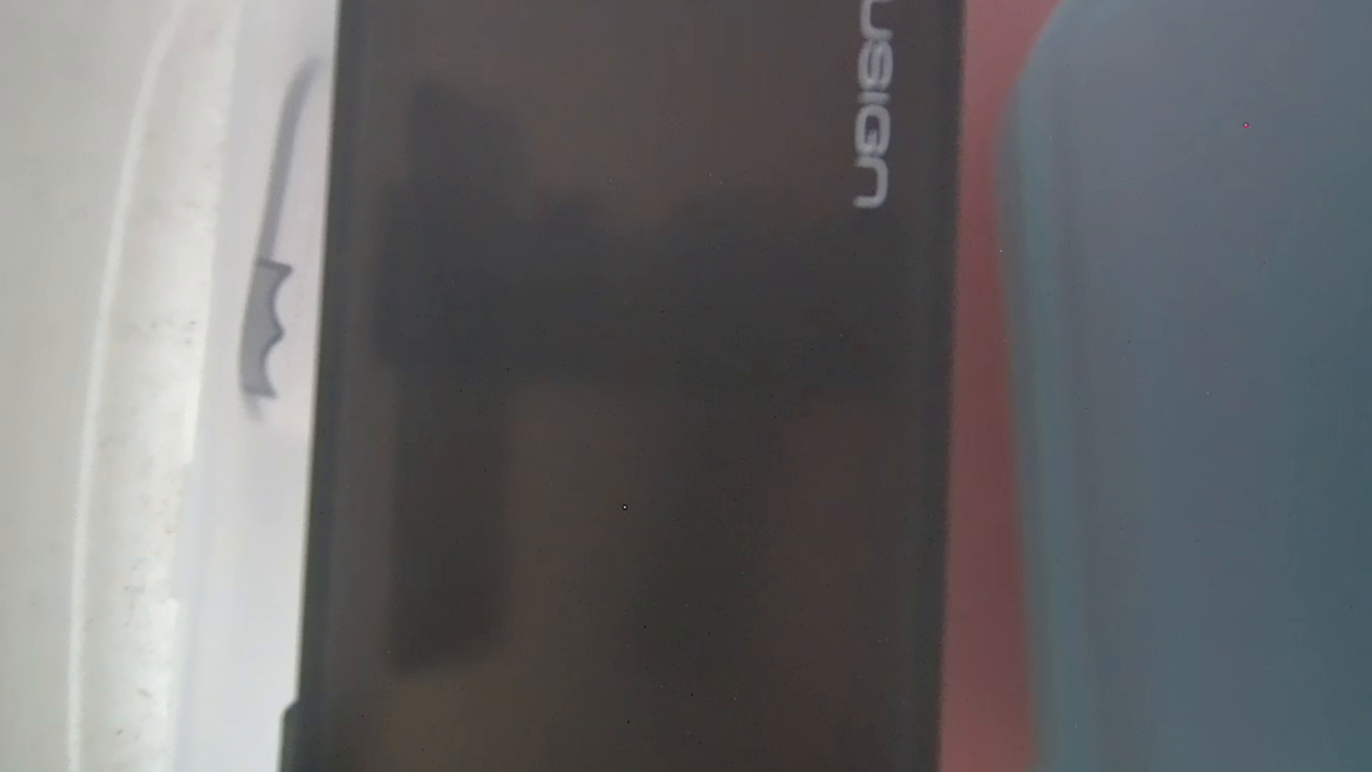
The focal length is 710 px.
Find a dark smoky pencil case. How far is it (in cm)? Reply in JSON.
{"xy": [624, 362], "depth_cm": 7.3}
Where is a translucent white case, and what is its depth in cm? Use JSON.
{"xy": [232, 362], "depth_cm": 15.0}
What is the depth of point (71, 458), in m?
0.163
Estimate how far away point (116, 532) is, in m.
0.162
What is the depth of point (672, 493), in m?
0.073
